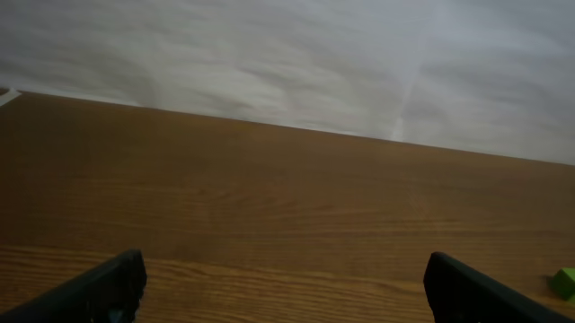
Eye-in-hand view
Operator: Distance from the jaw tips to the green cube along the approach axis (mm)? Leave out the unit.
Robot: 185
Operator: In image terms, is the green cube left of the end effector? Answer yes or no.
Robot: No
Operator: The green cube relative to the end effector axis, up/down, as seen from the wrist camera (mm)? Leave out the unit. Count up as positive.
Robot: -205
